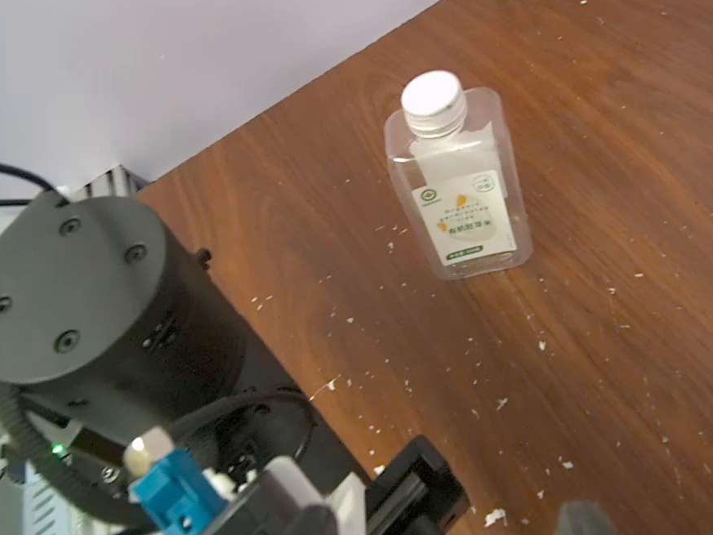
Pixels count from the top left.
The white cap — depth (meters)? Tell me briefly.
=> Roughly 0.343m.
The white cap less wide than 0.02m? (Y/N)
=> N
